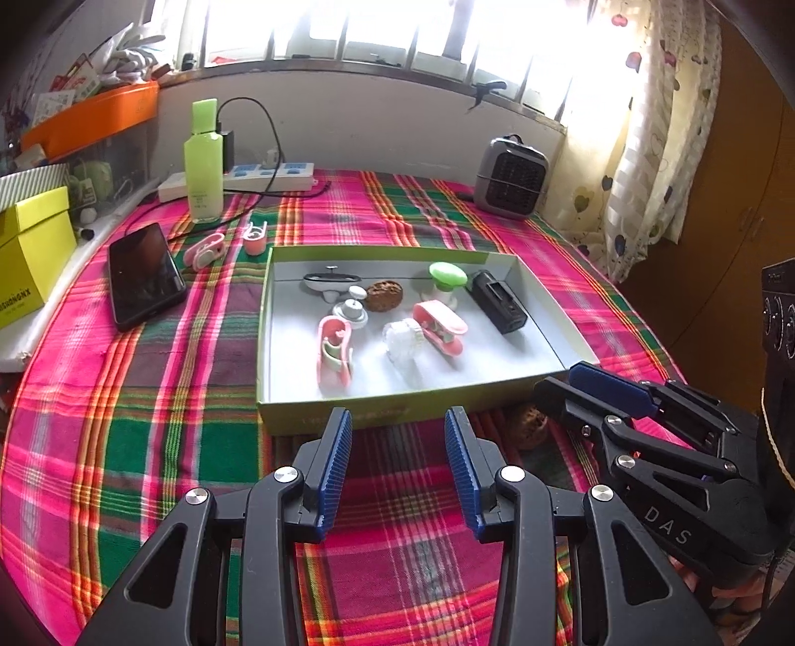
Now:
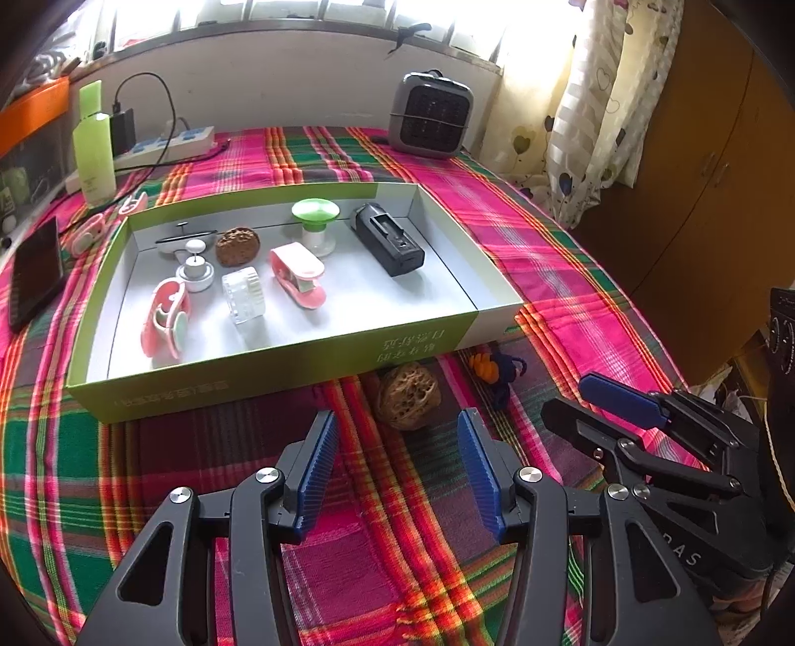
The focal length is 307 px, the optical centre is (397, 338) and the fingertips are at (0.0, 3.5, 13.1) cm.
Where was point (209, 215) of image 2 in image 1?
[352, 261]
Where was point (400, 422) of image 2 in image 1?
[525, 444]
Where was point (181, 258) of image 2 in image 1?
[330, 297]
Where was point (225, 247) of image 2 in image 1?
[378, 296]
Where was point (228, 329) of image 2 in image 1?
[387, 366]
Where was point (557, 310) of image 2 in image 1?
[615, 367]
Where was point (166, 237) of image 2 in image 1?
[310, 274]
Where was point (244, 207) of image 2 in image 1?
[382, 260]
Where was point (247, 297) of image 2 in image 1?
[413, 344]
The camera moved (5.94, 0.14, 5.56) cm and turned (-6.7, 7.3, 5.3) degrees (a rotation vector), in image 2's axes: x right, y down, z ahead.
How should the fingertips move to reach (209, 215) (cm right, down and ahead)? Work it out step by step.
Same point in image 1: (352, 261)
Lens distortion: too large to triangulate
Estimated depth ≈ 17.9 cm
Right of the camera ≈ -13.6 cm
Down from the camera ≈ -8.9 cm
Offset = (right, down, depth) - fingertips = (-13.6, -8.9, 17.9) - (0.0, 3.5, 13.1) = (-13.6, -12.4, 4.8) cm
Between the fingers? no
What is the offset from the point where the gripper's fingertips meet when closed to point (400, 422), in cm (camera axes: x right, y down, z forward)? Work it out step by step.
Same point in image 1: (525, 444)
Lens distortion: too large to triangulate
Estimated depth ≈ 12.7 cm
Right of the camera = (x - centre x) * depth / focal length = (400 - 397) * 12.7 / 307 = 0.1 cm
Down from the camera = (y - centre y) * depth / focal length = (422 - 338) * 12.7 / 307 = 3.5 cm
Offset = (right, down, depth) - fingertips = (0.1, 3.5, 12.7) - (0.0, 3.5, 13.1) = (0.1, 0.0, -0.4) cm
Between the fingers? yes
